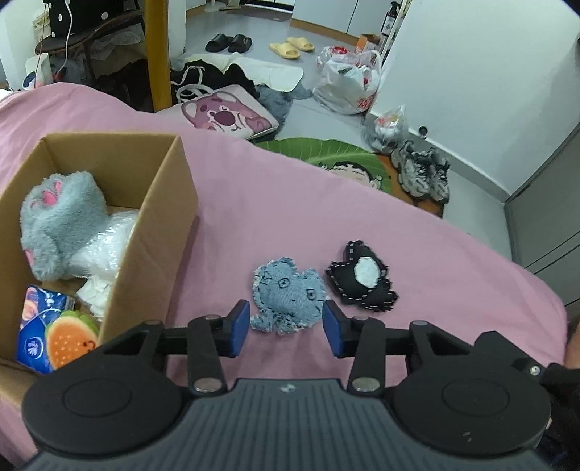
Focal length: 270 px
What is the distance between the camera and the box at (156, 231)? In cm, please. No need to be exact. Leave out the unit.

14

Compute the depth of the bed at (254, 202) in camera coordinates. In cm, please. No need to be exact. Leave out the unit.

25

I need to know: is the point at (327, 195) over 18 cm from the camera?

yes

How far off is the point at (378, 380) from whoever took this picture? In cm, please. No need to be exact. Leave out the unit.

6

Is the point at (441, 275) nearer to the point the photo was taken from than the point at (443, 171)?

yes

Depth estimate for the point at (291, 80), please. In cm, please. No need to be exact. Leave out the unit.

114

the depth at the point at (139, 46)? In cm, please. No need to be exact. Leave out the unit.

89

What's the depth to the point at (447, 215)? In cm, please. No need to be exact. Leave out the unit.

93

